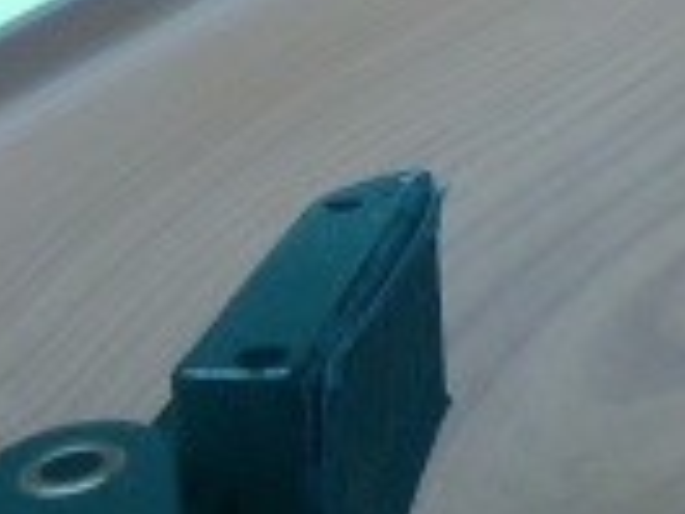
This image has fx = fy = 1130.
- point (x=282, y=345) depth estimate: 3.1 in.
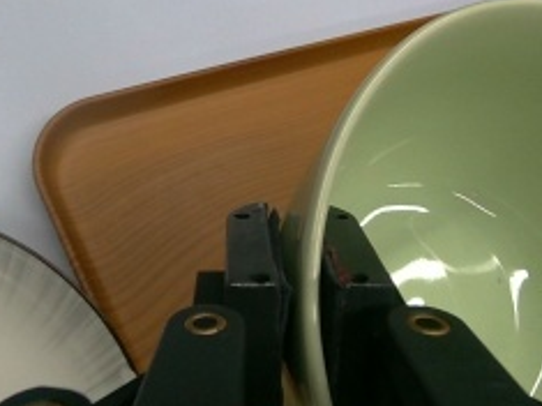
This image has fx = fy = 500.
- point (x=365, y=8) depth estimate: 12.5 in.
